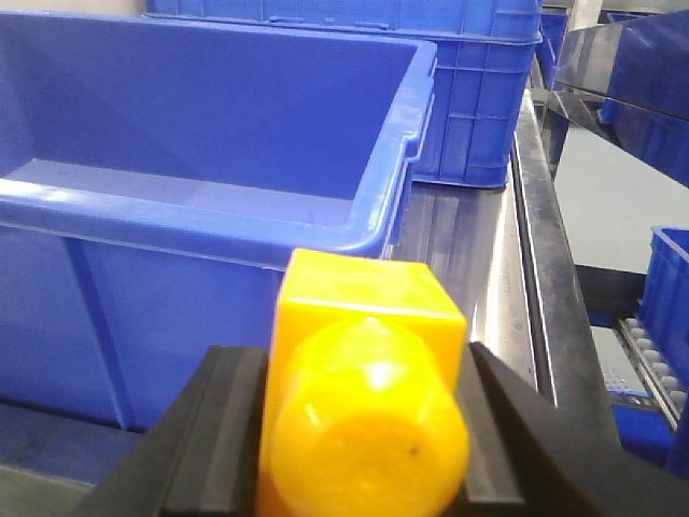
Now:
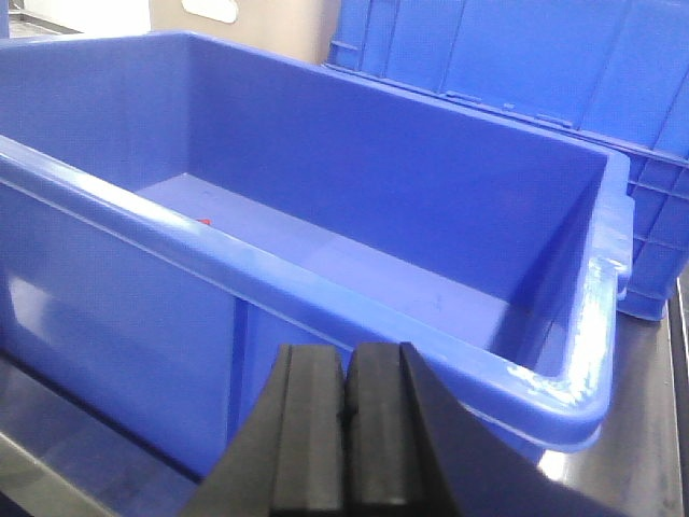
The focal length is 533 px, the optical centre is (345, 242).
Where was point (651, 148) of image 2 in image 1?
[459, 32]
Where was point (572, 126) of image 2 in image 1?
[388, 27]
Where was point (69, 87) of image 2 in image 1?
out of view
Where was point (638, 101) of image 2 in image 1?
out of view
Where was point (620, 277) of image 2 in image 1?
[410, 142]
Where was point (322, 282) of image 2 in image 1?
[134, 202]
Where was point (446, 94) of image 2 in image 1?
[270, 20]
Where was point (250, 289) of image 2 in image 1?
[69, 225]
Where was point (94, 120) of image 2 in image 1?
out of view
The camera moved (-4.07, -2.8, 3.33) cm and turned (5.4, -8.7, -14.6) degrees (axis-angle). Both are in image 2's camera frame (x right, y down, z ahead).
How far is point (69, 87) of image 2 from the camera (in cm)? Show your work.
Same point in image 1: out of view, so can't triangulate
Depth ≈ 48.4 cm
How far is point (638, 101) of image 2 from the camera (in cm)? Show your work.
Same point in image 1: out of view, so can't triangulate
Depth ≈ 47.6 cm
